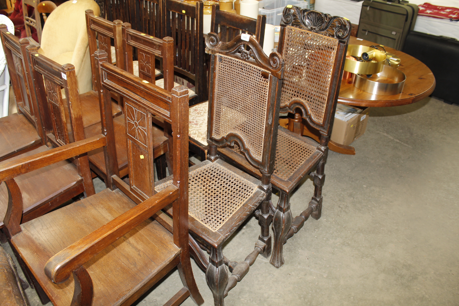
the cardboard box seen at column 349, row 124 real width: 0.3 metres
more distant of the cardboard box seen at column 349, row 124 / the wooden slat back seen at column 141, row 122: The cardboard box
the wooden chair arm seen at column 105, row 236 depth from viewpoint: 1.3 metres
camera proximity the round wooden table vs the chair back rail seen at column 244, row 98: The chair back rail
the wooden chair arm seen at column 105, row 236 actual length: 0.4 metres
